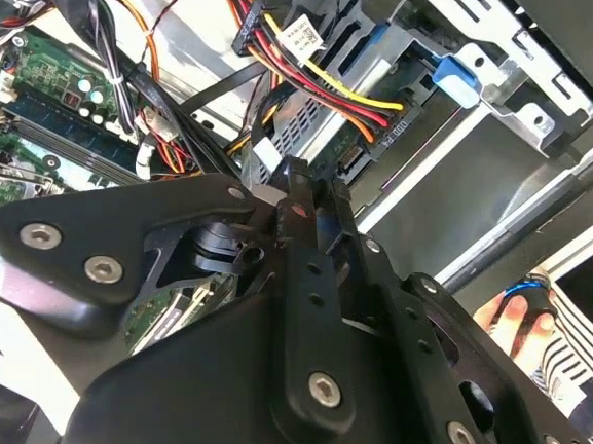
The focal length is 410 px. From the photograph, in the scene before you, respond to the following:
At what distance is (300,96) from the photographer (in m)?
0.206

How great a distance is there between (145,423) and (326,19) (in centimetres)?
23.0

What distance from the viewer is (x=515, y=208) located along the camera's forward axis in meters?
0.167

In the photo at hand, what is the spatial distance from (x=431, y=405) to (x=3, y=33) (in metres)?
0.285

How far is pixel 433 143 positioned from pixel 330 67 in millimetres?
64

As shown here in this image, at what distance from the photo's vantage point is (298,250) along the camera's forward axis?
9.5cm

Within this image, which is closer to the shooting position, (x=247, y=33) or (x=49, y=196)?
(x=49, y=196)

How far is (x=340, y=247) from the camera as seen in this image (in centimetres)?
12.6

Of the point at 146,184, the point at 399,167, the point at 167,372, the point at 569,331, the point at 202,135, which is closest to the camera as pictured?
the point at 167,372

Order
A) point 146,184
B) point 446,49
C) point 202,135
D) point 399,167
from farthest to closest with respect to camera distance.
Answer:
point 202,135, point 399,167, point 446,49, point 146,184

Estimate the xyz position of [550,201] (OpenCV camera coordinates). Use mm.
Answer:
(99, -8, 161)

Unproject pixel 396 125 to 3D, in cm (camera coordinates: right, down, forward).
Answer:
(3.4, -3.3, 14.1)

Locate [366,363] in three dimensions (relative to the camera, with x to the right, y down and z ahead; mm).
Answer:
(14, 28, 82)

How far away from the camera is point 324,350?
2.78 inches

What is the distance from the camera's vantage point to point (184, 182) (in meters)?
0.103

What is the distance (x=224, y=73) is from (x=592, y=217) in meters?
0.230

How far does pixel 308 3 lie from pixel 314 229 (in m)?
0.204

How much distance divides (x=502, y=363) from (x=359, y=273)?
1.55 inches

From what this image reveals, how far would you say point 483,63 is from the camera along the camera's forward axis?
0.446 feet

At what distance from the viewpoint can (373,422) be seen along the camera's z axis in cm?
7.0

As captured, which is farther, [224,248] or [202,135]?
[202,135]

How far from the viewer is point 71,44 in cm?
25.1

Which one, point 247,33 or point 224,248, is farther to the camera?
point 247,33
